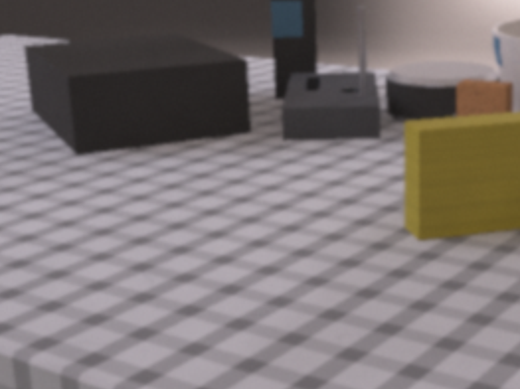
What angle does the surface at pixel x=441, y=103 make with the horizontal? About 90°
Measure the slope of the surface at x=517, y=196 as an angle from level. About 90°
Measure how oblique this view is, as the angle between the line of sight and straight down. About 73°
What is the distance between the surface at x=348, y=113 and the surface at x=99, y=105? About 16.7 centimetres
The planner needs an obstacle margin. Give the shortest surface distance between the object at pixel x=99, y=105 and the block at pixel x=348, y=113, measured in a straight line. About 2.4 centimetres
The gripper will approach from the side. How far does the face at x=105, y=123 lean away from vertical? About 0°
